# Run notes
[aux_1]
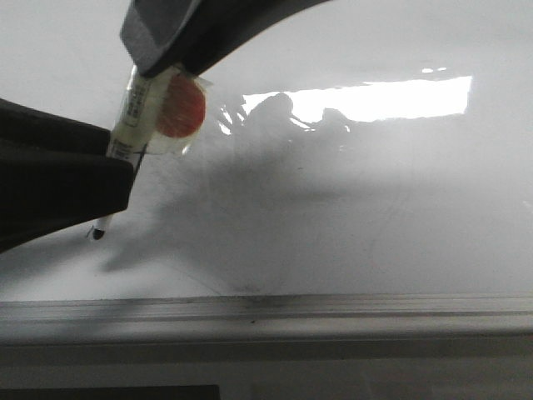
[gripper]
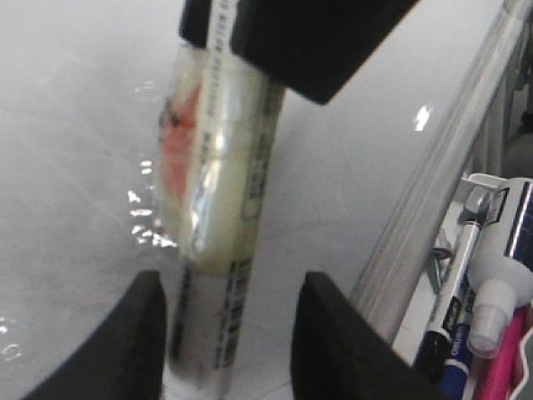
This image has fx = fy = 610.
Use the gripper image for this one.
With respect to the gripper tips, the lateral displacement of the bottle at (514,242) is 19.2 centimetres to the right.
